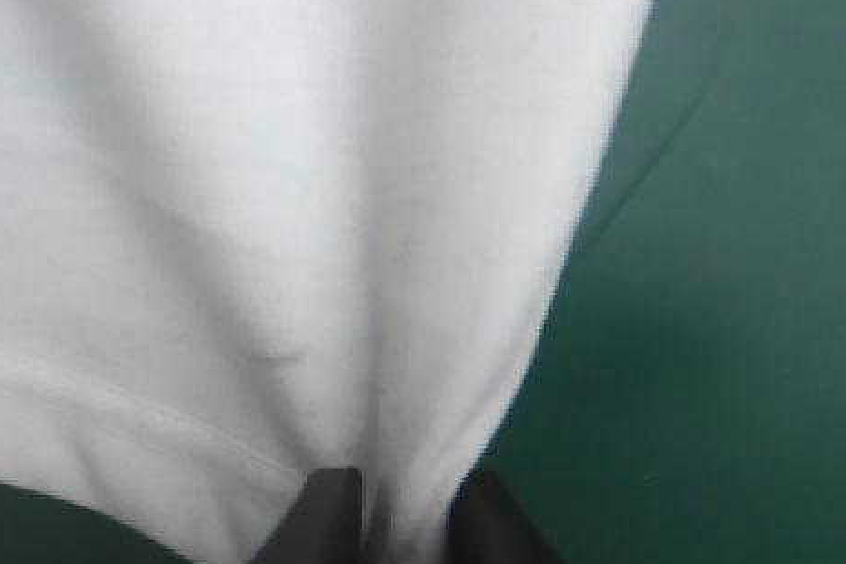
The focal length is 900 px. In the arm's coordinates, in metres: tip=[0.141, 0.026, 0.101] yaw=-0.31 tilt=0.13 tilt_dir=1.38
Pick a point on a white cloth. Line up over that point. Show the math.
White cloth: at (201, 193)
Going straight down, the gripper lands at: (404, 534)
Gap right in the image ≈ -0.032 m
Gap up in the image ≈ 0.043 m
Image right, in the arm's axes = (cos(yaw), sin(yaw)) = (cos(-0.31), sin(-0.31)) = (0.952, -0.305)
Image up, in the arm's axes = (-sin(yaw), cos(yaw)) = (0.305, 0.952)
Move = gap right × image right + gap up × image up = -0.032 × (0.952, -0.305) + 0.043 × (0.305, 0.952) = (-0.017, 0.051) m
Goal = tip + move = (0.141, 0.026) + (-0.017, 0.051) = (0.124, 0.077) m
Distance to move = √((-0.017)² + 0.051²) = 0.054 m
Lined up already (within 0.02 m)? 0.054 ≥ 0.02, so no
